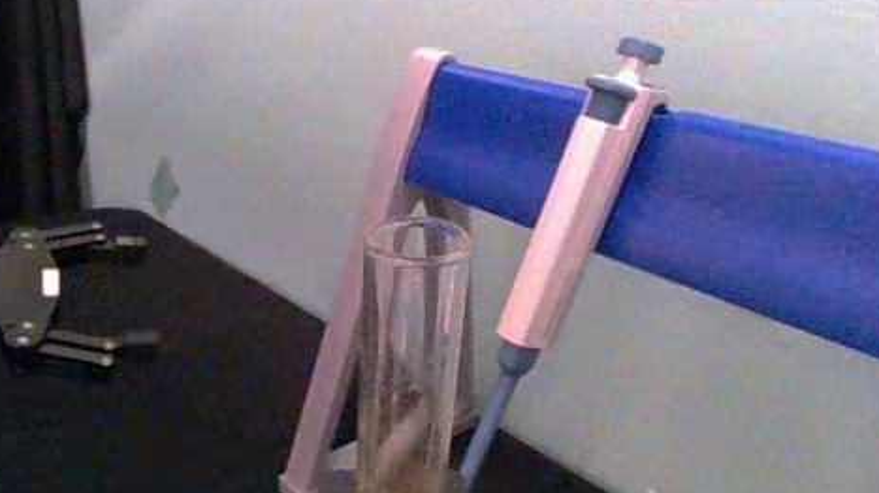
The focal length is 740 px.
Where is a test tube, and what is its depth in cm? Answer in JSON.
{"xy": [420, 268], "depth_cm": 10.9}
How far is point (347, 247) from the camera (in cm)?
65.7
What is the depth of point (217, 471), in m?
0.480
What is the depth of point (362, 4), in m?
0.582
